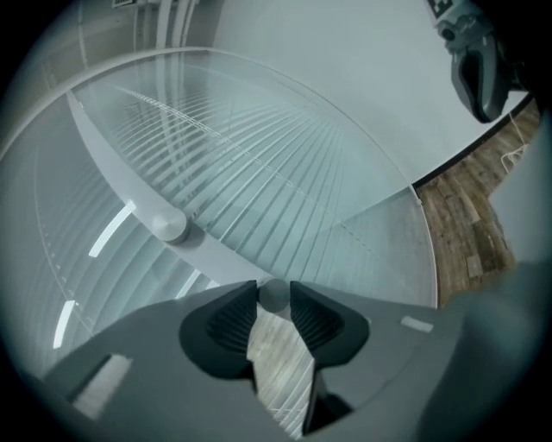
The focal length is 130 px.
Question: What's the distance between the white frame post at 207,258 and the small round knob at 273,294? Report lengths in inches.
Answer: 2.6

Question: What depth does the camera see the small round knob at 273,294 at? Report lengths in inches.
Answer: 4.0

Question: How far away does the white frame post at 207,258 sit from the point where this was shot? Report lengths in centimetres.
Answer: 10.3

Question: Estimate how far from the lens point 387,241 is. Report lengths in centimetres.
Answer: 30.9

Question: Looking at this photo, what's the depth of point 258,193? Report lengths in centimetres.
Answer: 19.4

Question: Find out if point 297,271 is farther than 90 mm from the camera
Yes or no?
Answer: Yes

